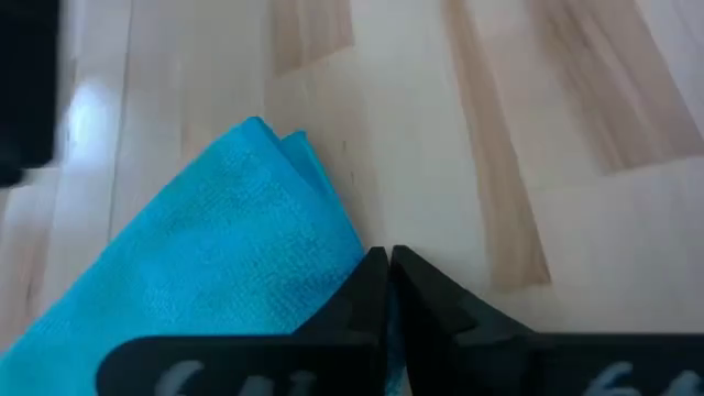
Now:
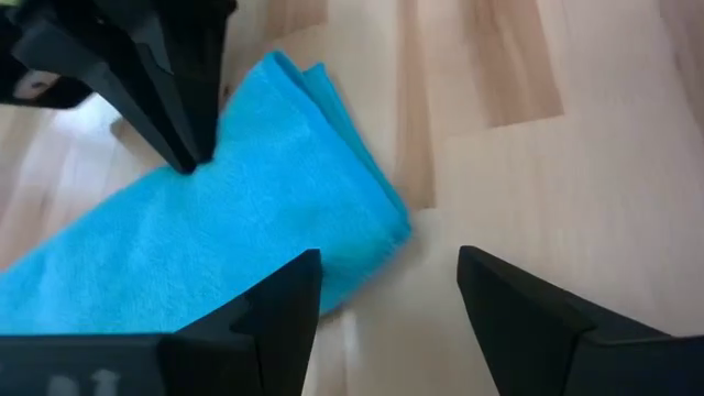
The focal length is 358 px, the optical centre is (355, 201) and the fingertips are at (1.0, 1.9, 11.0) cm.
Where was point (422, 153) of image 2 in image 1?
[517, 208]
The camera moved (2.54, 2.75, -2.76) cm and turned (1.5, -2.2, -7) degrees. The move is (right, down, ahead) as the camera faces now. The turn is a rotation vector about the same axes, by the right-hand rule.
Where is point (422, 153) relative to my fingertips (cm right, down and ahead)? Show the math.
Match in image 1: (517, 208)
Lens distortion: small
Corrected for the turn = (517, 208) rotated by (-1.5, 2.2, 7) degrees = (531, 239)
Shift in x = 531 - 422 = 109 px
Pixels from centre = 531 - 355 = 176 px
Depth = (focal length * move right - pixels from centre * move ahead) / shift = (358 * 2.54 - 176 * (-2.76)) / 109 = (909.32 - (-485.76)) / 109 = 1395.08 / 109 = 12.8 cm
Right of the camera = (x - centre x) * depth / focal length = (422 - 355) * 12.8 / 358 = 2.4 cm
Down from the camera = (y - centre y) * depth / focal length = (153 - 201) * 12.8 / 358 = -1.7 cm
Offset = (right, down, depth) - fingertips = (2.4, -1.7, 12.8) - (1.0, 1.9, 11.0) = (1.4, -3.6, 1.8) cm
If I closed now, would that point be between the fingertips? no
